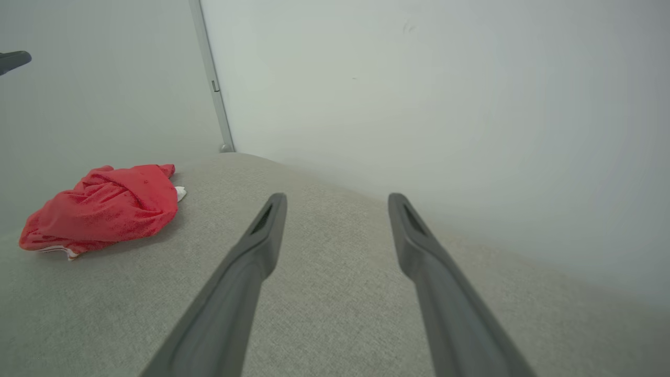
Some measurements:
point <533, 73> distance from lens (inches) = 14.0
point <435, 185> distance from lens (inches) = 20.2
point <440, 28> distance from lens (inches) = 16.1
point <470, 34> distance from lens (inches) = 15.2
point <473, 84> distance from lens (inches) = 16.1
